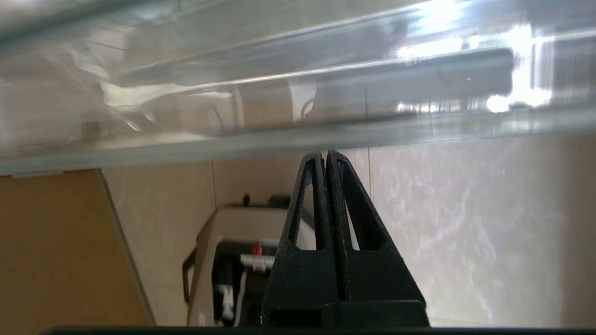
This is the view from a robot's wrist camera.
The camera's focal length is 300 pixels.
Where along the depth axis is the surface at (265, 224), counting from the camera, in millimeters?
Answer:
875 millimeters
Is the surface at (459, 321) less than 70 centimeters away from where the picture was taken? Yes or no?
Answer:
no
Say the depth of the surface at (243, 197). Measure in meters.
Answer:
1.171 meters
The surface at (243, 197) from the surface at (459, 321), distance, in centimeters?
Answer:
83.9 centimeters
